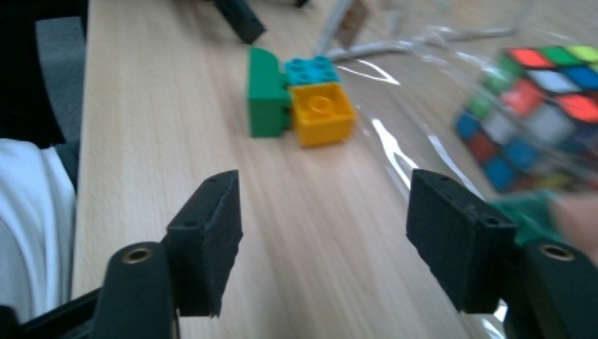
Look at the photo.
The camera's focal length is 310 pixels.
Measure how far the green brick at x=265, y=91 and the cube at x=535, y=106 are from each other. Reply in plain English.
approx 13.1 cm

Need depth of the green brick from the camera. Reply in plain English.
About 16.5 cm from the camera.

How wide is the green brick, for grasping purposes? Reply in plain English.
roughly 2.1 cm

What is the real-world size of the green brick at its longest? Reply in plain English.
About 5.1 cm, I think.

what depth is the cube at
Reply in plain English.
The cube sits about 14.2 cm away.

